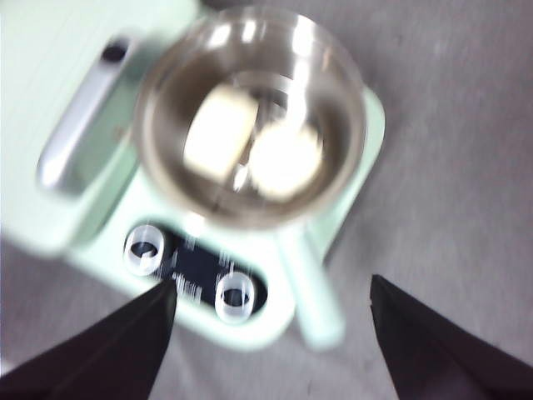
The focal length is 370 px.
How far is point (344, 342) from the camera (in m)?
0.371
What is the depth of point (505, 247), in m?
0.370
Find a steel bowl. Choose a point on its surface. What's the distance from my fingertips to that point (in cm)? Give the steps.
Where the fingertips would meet: at (276, 289), depth ≈ 12.3 cm
Steel bowl: at (166, 112), depth ≈ 25.1 cm
Ahead = object depth - fingertip depth = 25.1 - 12.3 = 12.8 cm
Right of the fingertips ≈ -7.2 cm
Down from the fingertips ≈ -8.7 cm
Straight-line distance = √(ahead² + right² + down²) = √(12.8² + (-7.2)² + (-8.7)²) = 17.1 cm
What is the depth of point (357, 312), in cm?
37.2
